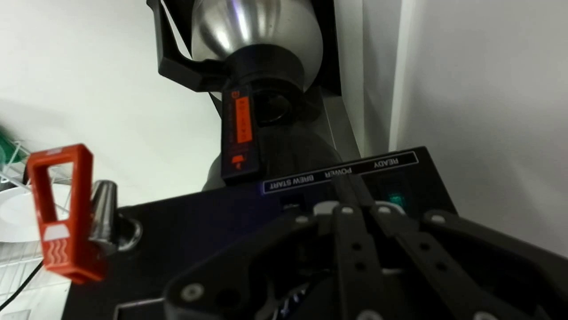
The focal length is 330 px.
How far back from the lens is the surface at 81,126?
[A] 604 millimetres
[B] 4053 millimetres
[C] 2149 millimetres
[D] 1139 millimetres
[A] 604 millimetres
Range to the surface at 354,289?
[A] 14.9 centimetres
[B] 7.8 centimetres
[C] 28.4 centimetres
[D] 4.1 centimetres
[B] 7.8 centimetres
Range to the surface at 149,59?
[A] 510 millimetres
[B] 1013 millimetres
[A] 510 millimetres
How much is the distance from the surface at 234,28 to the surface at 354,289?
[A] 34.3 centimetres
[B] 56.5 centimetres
[A] 34.3 centimetres
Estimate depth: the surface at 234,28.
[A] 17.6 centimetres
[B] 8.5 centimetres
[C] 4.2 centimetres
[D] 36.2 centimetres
[D] 36.2 centimetres
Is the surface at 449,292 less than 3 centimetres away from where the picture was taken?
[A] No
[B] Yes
[A] No
